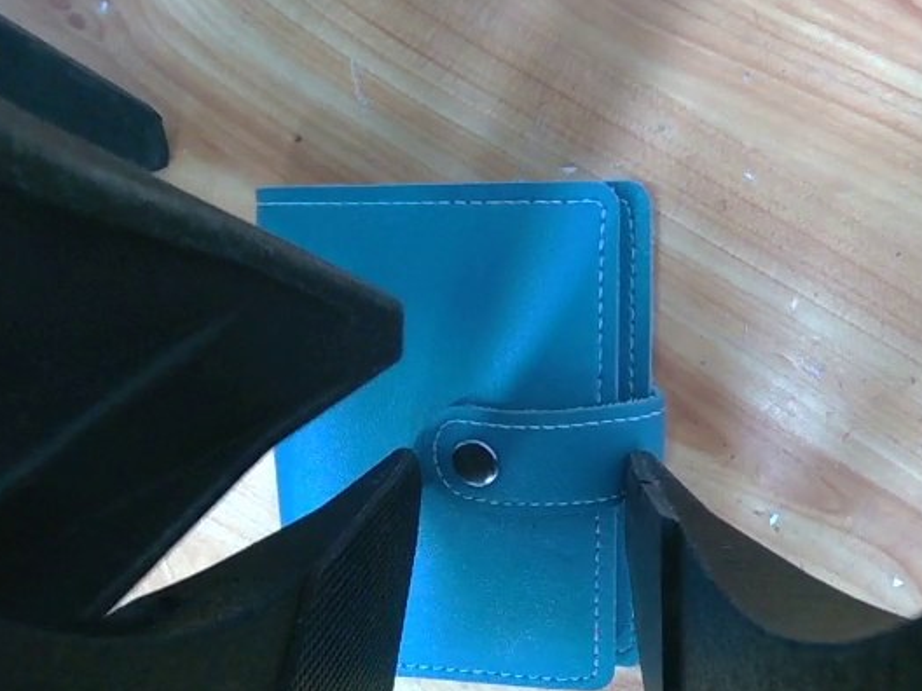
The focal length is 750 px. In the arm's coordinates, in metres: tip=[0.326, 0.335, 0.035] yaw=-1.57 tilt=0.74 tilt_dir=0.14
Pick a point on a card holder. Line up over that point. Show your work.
Card holder: at (516, 395)
Spot straight below the gripper: (523, 471)
Gap right in the image ~ -0.001 m
Gap up in the image ~ 0.015 m
Image right, in the arm's axes = (cos(yaw), sin(yaw)) = (cos(-1.57), sin(-1.57)) = (0.001, -1.000)
Image up, in the arm's axes = (-sin(yaw), cos(yaw)) = (1.000, 0.001)
Move = gap right * image right + gap up * image up = -0.001 * (0.001, -1.000) + 0.015 * (1.000, 0.001) = (0.015, 0.001) m
New position = tip + move = (0.326, 0.335) + (0.015, 0.001) = (0.341, 0.336) m
Length of the move = sqrt(0.015**2 + 0.001**2) = 0.015 m
Already lined up (within 0.02 m)? 0.015 < 0.02, so yes
